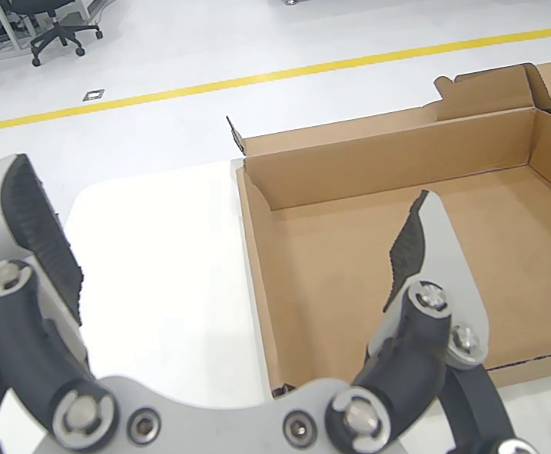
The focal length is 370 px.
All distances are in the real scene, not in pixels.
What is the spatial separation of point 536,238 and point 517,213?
0.032m

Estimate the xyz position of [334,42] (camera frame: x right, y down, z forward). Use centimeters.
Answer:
(38.8, -117.0, 226.7)

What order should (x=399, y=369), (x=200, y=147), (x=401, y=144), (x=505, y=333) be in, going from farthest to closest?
(x=200, y=147)
(x=401, y=144)
(x=505, y=333)
(x=399, y=369)

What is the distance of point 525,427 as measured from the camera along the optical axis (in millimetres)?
270

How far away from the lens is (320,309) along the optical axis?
334 millimetres

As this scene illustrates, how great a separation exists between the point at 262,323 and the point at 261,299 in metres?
0.016

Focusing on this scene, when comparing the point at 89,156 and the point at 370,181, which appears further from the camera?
the point at 89,156

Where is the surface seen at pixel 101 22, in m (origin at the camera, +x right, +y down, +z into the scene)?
(-1.629, -1.924, 3.047)

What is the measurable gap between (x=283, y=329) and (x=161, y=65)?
2461 mm

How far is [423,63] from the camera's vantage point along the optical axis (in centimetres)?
201.5

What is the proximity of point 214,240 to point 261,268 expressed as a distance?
136mm

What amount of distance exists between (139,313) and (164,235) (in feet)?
0.311

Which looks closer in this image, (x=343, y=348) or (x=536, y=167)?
(x=343, y=348)

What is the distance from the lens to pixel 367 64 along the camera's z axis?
2.059m

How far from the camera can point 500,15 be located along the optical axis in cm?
231.7

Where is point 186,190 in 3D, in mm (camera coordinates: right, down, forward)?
(-112, -46, 457)

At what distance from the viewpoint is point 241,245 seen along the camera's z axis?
1.317 ft

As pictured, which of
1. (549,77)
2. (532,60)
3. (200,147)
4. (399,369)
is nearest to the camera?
(399,369)

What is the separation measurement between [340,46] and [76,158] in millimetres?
1705

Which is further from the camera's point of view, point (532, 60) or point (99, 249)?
point (532, 60)

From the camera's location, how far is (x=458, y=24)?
7.492 ft

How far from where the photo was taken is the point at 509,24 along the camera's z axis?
2.229 m

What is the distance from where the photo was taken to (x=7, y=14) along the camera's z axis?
9.124 ft
